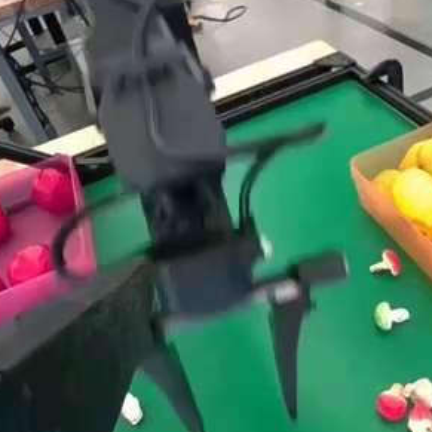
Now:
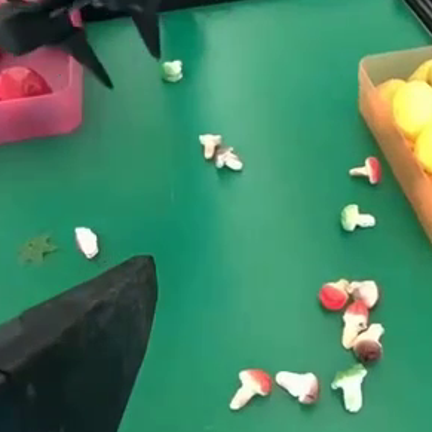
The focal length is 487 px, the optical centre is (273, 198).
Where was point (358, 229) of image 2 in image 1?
[395, 325]
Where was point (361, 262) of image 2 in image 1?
[407, 359]
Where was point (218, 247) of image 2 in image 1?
[262, 379]
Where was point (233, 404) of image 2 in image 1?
out of view
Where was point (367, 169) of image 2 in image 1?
[386, 263]
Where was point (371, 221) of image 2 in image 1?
[406, 314]
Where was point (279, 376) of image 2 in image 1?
out of view
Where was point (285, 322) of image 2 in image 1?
out of view
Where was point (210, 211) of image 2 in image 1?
[244, 343]
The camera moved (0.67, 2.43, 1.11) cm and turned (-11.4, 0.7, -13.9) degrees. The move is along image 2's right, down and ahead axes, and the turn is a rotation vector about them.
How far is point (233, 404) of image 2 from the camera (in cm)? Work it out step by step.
Same point in image 1: out of view, so can't triangulate
Estimated depth ≈ 39.7 cm
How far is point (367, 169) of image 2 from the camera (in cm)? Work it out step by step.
Same point in image 1: (386, 263)
Lens distortion: small
With the camera's turn undone = (386, 263) rotated by (11.4, -0.7, 13.9) degrees = (371, 191)
Shift in y = 191 - 169 = 22 px
Pixels from centre = 191 - 198 = -7 px
Depth = (focal length * move down - pixels from centre * move ahead) / shift = (487 * 2.43 - (-7) * 1.11) / 22 = (1183.41 - (-7.77)) / 22 = 1191.18 / 22 = 54.1 cm
